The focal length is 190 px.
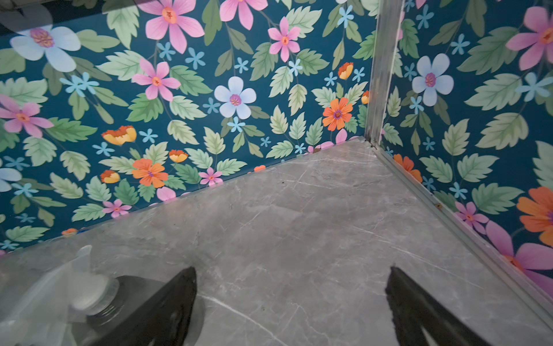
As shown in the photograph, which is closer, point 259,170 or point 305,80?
point 305,80

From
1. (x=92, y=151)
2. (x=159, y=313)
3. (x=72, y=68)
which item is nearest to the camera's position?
(x=159, y=313)

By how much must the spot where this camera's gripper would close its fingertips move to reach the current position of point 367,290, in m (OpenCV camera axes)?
(0.120, 0.118, 0.193)

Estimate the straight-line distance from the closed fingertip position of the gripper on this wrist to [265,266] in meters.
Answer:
0.271

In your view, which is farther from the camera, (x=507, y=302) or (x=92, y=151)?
(x=92, y=151)

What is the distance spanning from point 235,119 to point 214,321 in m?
0.360

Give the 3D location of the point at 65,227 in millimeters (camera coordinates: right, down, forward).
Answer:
(-563, 139, 496)

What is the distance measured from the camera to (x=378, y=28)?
1.355 ft

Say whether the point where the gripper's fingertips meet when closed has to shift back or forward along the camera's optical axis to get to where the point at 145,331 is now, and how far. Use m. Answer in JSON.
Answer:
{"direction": "back", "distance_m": 0.026}

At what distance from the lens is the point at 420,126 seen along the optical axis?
0.414 metres

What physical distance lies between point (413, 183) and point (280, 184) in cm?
29.1

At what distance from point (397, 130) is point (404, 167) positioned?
8.8 centimetres

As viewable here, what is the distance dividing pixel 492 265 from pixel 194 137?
57.9 centimetres

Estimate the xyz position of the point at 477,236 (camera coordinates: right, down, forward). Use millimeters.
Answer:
(316, 104, 320)

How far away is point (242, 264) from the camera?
351 millimetres

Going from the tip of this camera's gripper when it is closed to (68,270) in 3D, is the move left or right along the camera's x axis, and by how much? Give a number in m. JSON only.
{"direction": "left", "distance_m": 0.198}

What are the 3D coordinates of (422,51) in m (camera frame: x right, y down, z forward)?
(0.259, -0.208, 0.368)

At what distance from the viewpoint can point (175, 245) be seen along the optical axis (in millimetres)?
407

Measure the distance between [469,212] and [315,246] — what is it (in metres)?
0.288

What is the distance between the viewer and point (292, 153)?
0.545 m

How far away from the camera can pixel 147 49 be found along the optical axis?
13.38 inches

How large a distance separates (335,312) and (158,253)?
356 mm

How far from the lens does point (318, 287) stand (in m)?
0.303

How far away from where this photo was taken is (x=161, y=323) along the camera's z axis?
8.1 cm

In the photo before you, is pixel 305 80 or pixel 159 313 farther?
pixel 305 80

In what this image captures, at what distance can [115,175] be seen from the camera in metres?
0.457

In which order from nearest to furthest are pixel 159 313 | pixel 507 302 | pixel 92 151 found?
pixel 159 313 < pixel 507 302 < pixel 92 151
